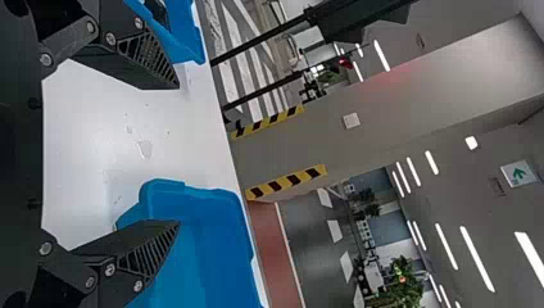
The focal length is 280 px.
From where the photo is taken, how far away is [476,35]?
2.293m

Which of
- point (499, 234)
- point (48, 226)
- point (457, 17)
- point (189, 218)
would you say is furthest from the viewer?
point (499, 234)

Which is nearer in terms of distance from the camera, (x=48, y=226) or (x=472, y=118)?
(x=48, y=226)

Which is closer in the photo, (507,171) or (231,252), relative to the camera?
(231,252)

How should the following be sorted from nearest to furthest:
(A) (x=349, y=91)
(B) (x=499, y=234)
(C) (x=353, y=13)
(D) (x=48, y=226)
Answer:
(D) (x=48, y=226), (C) (x=353, y=13), (A) (x=349, y=91), (B) (x=499, y=234)

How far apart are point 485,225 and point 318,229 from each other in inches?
108.96

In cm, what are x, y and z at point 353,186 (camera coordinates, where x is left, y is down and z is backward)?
(-285.4, 125.6, -1030.8)

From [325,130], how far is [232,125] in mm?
1045

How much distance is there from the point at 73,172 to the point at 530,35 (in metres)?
3.027

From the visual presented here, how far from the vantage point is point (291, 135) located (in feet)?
8.690

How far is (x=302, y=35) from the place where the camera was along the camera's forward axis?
10677mm

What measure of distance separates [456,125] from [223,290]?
2.375 meters

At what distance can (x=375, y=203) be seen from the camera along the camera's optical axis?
10.082 meters

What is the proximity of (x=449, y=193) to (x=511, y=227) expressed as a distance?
1929 mm

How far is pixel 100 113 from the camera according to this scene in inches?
15.14

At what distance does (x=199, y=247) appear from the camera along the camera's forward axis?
1.596 ft

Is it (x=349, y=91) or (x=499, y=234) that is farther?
(x=499, y=234)

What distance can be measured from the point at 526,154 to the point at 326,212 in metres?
4.693

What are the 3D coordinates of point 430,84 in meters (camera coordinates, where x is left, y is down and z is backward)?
(-1.297, -0.579, -2.329)

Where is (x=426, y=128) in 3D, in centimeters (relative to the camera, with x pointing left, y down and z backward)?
(-122.3, -19.4, -225.7)

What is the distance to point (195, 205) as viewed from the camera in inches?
17.57

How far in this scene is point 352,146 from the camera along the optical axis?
95.60 inches

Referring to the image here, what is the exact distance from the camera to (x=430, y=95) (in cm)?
230.8
